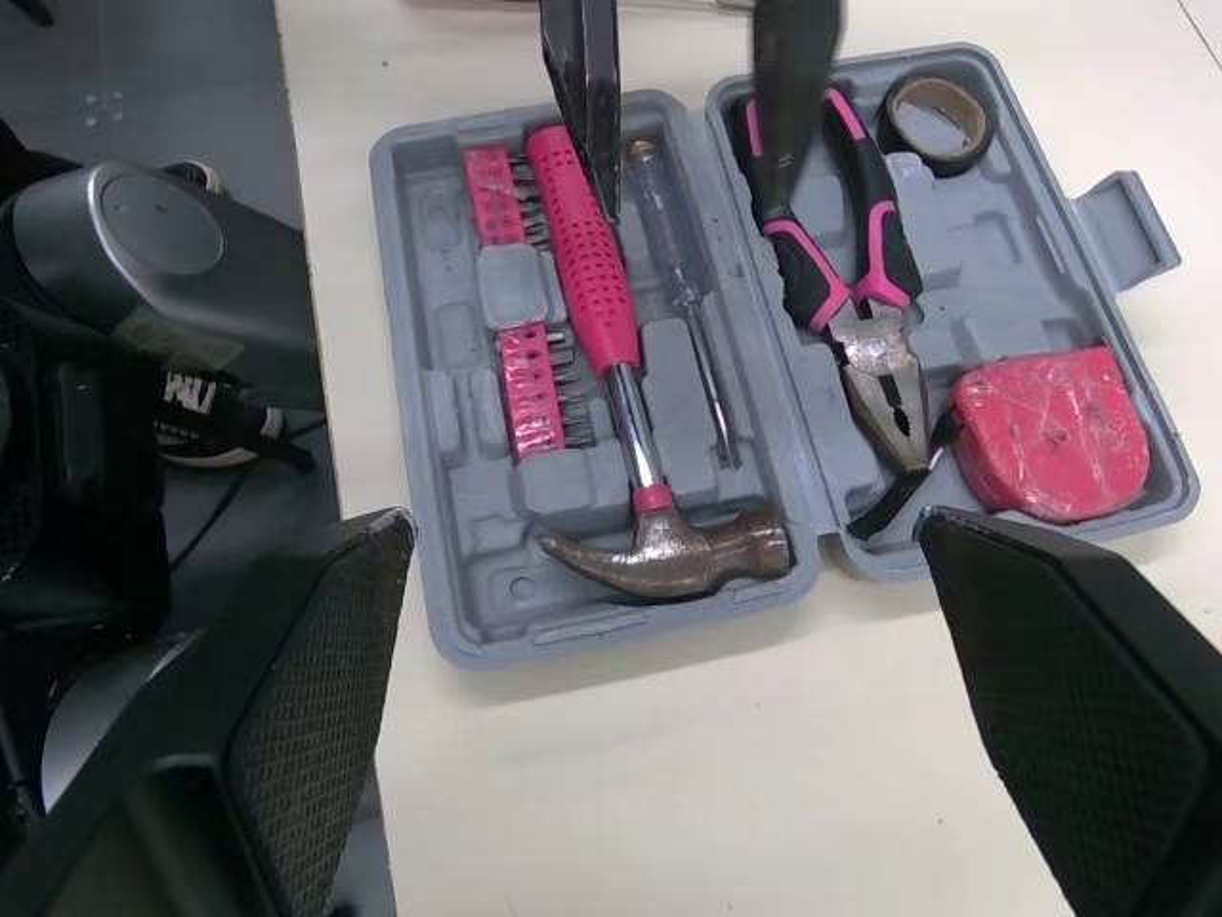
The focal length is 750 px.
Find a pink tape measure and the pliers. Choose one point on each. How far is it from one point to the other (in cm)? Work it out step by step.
Pink tape measure: at (1047, 436), depth ≈ 23.6 cm
Pliers: at (848, 293), depth ≈ 25.5 cm
Gap across the image ≈ 7.7 cm
Depth gap = 25.5 - 23.6 = 1.9 cm
Total distance = √(gap across the image² + depth gap²) = √(7.7² + 1.9²) = 7.9 cm
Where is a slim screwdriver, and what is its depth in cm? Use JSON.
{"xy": [682, 308], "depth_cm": 26.0}
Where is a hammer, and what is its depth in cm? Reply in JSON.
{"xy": [613, 362], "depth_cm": 24.8}
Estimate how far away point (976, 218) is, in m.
0.275
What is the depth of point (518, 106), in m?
0.304
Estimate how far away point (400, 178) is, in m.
0.283
